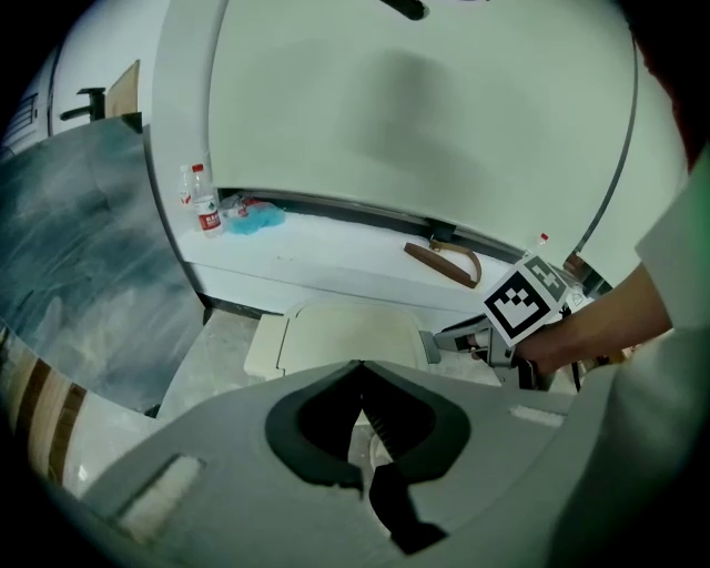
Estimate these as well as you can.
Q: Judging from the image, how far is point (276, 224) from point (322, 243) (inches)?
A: 7.7
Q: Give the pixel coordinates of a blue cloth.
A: (256, 220)
